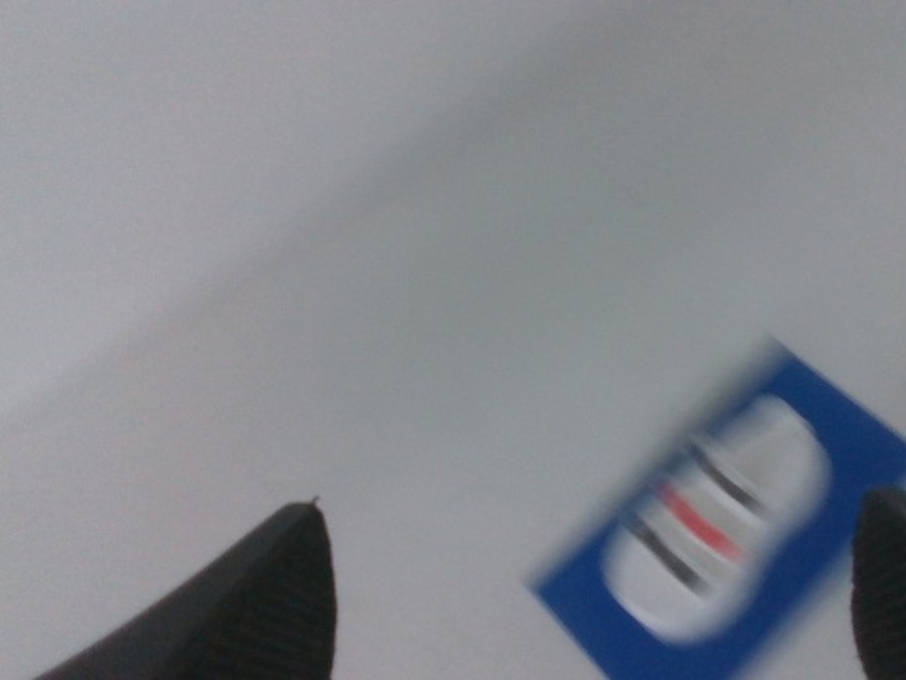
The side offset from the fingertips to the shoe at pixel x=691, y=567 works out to 2 inches right.
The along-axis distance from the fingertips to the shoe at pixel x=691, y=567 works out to 10 inches.
